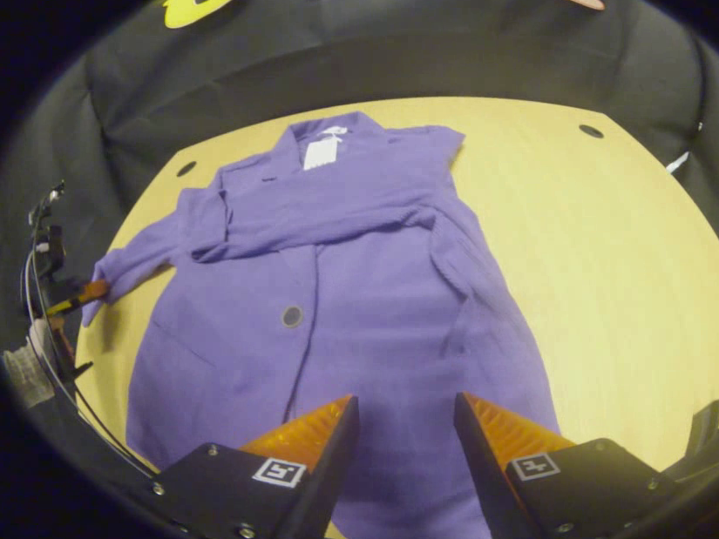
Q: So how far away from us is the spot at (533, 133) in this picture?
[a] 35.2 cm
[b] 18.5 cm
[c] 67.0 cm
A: a
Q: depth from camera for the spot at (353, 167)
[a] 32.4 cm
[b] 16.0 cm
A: a
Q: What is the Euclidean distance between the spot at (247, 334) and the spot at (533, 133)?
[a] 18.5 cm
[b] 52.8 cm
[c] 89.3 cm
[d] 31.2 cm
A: b
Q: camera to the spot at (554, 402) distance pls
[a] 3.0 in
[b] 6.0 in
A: b
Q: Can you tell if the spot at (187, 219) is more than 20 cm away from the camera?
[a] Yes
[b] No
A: a
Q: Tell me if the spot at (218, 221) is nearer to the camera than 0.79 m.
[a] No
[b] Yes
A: b
